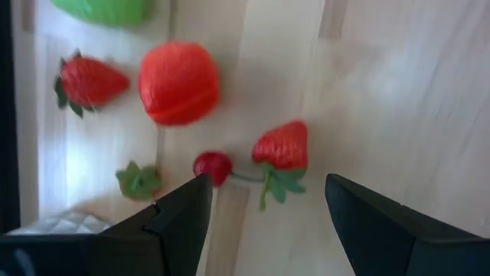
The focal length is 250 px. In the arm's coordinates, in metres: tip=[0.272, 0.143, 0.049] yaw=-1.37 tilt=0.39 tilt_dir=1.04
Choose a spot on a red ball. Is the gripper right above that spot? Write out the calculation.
Red ball: at (178, 83)
Where the gripper would land: (277, 174)
Offset right in the image ≈ -0.048 m
Offset up in the image ≈ 0.045 m
Image right, in the arm's axes = (cos(yaw), sin(yaw)) = (cos(-1.37), sin(-1.37)) = (0.199, -0.980)
Image up, in the arm's axes = (-sin(yaw), cos(yaw)) = (0.980, 0.199)
Move = offset right × image right + offset up × image up = -0.048 × (0.199, -0.980) + 0.045 × (0.980, 0.199) = (0.035, 0.056) m
New position = tip + move = (0.272, 0.143) + (0.035, 0.056) = (0.307, 0.199) m
Distance to move = √(0.035² + 0.056²) = 0.066 m
Lined up (within 0.02 m)? 0.066 ≥ 0.02, so no
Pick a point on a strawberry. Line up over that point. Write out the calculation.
Strawberry: at (283, 146)
Where the gripper would land: (277, 174)
Offset right in the image ≈ 0.003 m
Offset up in the image ≈ 0.015 m
Image right, in the arm's axes = (cos(yaw), sin(yaw)) = (cos(-1.37), sin(-1.37)) = (0.199, -0.980)
Image up, in the arm's axes = (-sin(yaw), cos(yaw)) = (0.980, 0.199)
Move = offset right × image right + offset up × image up = 0.003 × (0.199, -0.980) + 0.015 × (0.980, 0.199) = (0.015, 0.000) m
New position = tip + move = (0.272, 0.143) + (0.015, 0.000) = (0.287, 0.143) m
Distance to move = √(0.015² + 0.000²) = 0.015 m
Lined up before moving (within 0.02 m)? 0.015 < 0.02, so yes
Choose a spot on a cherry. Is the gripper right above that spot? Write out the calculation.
Cherry: at (212, 166)
Where the gripper would land: (277, 174)
Offset right in the image ≈ -0.040 m
Offset up in the image ≈ 0.000 m
Image right, in the arm's axes = (cos(yaw), sin(yaw)) = (cos(-1.37), sin(-1.37)) = (0.199, -0.980)
Image up, in the arm's axes = (-sin(yaw), cos(yaw)) = (0.980, 0.199)
Move = offset right × image right + offset up × image up = -0.040 × (0.199, -0.980) + 0.000 × (0.980, 0.199) = (-0.008, 0.039) m
New position = tip + move = (0.272, 0.143) + (-0.008, 0.039) = (0.264, 0.182) m
Distance to move = √((-0.008)² + 0.039²) = 0.040 m
Lined up (within 0.02 m)? 0.040 ≥ 0.02, so no
